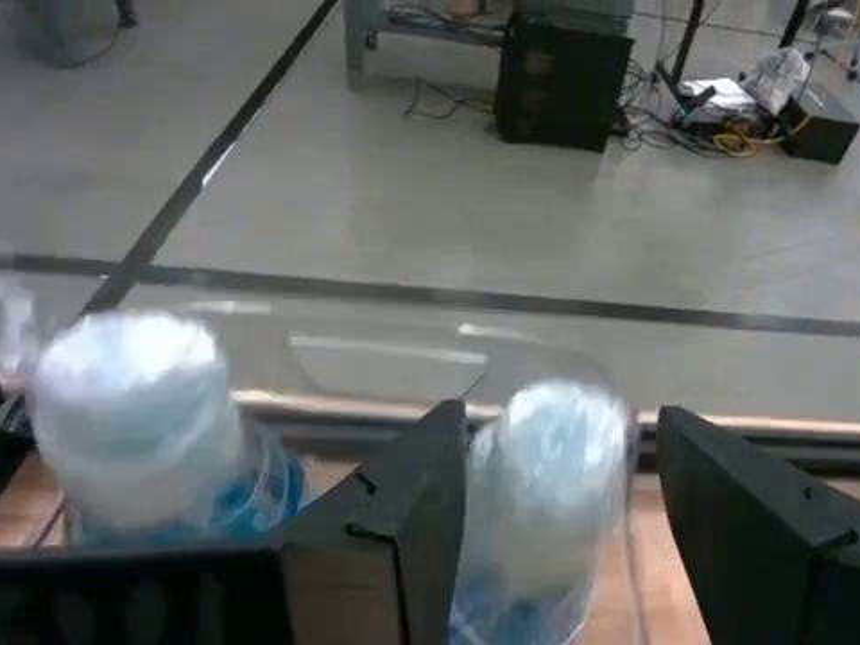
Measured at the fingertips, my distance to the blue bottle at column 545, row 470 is 1 centimeter.
